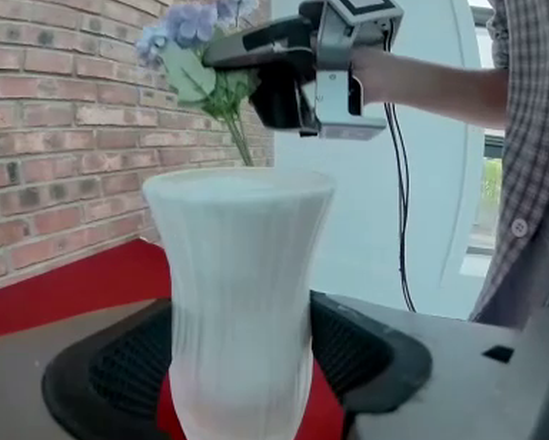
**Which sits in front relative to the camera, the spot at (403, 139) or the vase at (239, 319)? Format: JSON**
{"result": "vase at (239, 319)"}

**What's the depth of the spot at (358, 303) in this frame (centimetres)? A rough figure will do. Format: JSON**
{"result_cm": 9}

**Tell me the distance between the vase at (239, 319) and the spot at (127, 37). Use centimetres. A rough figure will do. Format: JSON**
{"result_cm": 69}

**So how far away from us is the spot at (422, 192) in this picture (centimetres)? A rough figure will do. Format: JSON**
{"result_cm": 110}

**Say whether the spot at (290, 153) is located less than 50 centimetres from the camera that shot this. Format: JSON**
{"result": false}

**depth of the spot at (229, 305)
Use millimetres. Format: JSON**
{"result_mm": 73}

